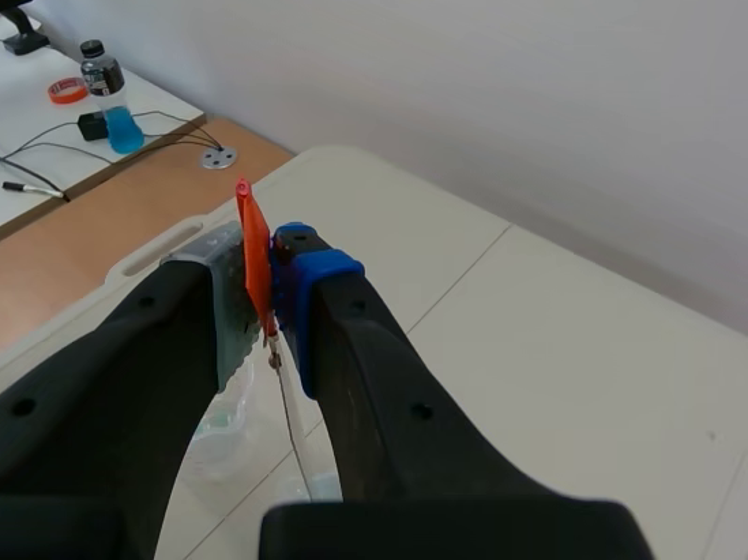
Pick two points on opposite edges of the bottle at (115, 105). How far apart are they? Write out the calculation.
True size ≈ 22.4 cm
Edge pixels: (89, 41), (133, 150)
Apparent size = √((133 − 89)² + (150 − 41)²) = 118 px
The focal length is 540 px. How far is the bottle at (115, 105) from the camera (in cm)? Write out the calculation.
Distance = focal length × true size / apparent size = 540 × 22.4 / 118 = 102.5 cm
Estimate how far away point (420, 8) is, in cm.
67.8
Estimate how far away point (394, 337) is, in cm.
8.1
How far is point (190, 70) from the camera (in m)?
1.158
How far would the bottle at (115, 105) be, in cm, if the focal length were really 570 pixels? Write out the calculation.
Distance = focal length × true size / apparent size = 570 × 22.4 / 118 = 108.2 cm
